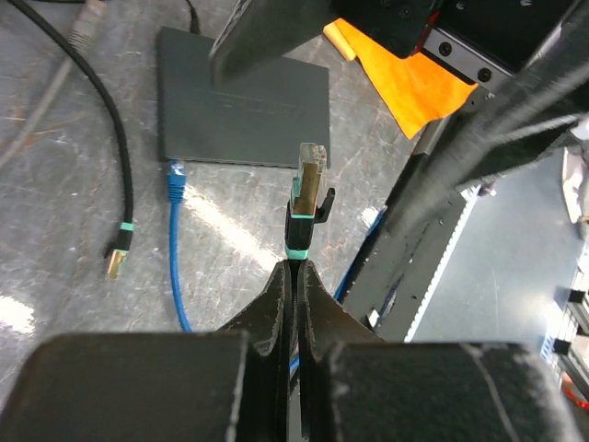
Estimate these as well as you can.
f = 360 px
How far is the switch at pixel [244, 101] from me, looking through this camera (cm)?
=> 30.6 cm
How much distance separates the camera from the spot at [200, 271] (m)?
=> 0.310 m
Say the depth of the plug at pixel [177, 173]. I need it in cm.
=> 28.2 cm
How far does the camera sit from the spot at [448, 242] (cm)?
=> 50.0 cm
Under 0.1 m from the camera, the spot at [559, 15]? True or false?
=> False
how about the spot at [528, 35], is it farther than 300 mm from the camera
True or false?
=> False
